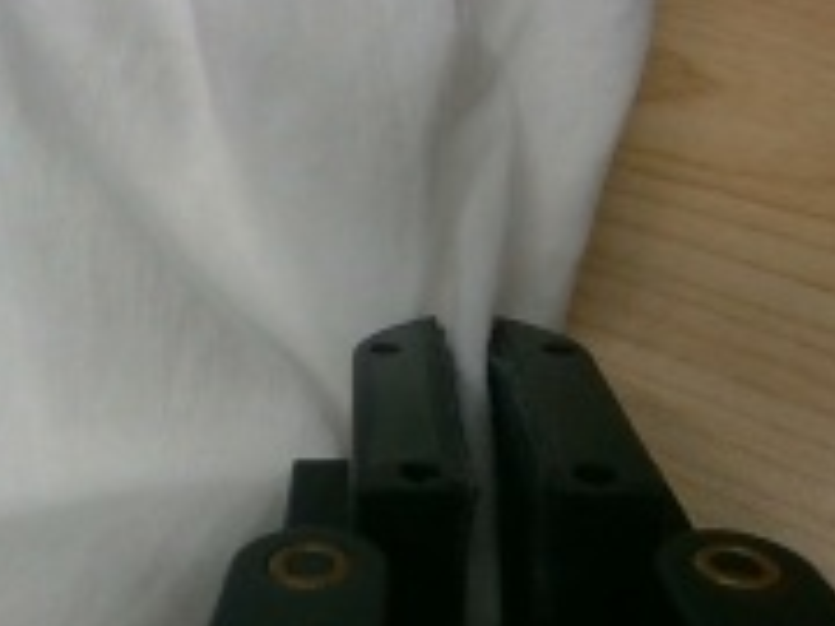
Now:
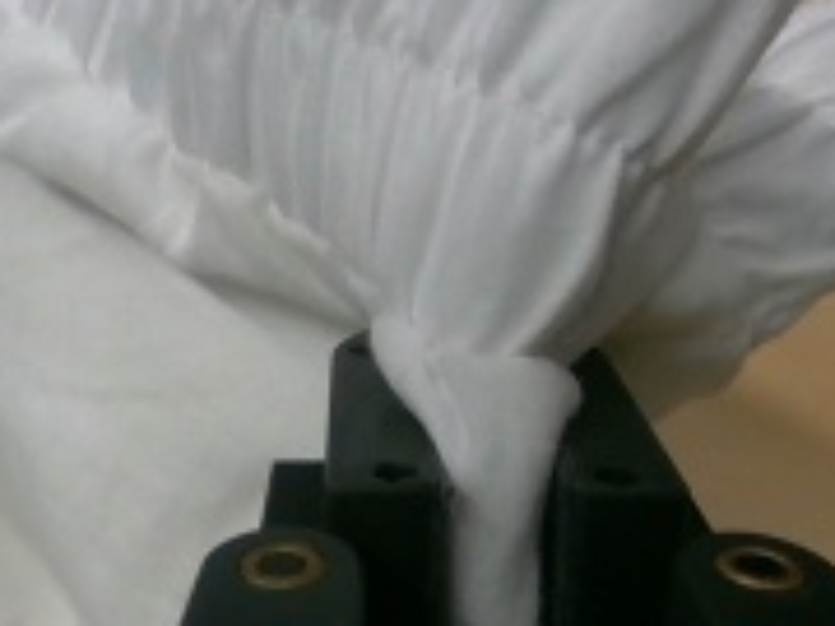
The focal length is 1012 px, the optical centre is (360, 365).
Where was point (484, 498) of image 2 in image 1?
moved
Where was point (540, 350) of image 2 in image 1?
moved
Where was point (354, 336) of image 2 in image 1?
moved
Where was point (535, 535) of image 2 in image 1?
on the gripper
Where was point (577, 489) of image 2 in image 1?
on the gripper
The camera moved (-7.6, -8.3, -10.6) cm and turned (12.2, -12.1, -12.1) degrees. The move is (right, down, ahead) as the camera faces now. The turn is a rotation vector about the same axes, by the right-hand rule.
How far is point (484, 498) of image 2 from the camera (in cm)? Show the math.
Match in image 1: it moved, so can't triangulate
Depth: about 8.1 cm
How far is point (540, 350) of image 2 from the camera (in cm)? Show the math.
Match in image 1: it moved, so can't triangulate
Depth: about 8.8 cm
